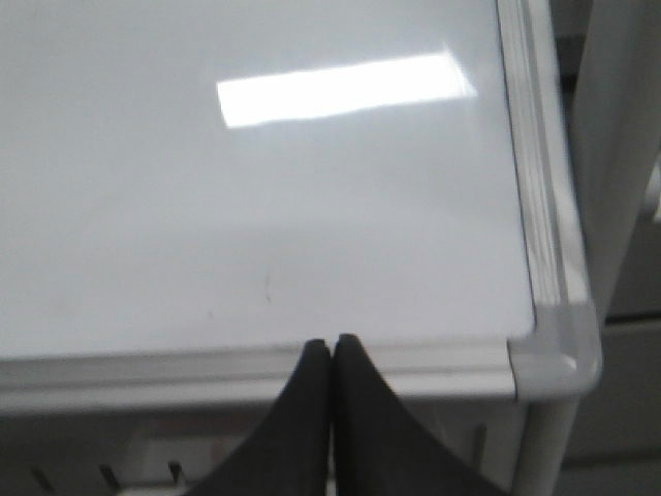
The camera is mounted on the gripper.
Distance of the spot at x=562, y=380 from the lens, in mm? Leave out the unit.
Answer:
173
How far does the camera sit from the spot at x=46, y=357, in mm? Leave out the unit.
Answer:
185
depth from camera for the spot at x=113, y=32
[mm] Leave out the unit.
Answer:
213
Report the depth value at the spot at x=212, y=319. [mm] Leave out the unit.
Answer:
188
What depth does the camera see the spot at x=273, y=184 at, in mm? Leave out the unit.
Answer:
199
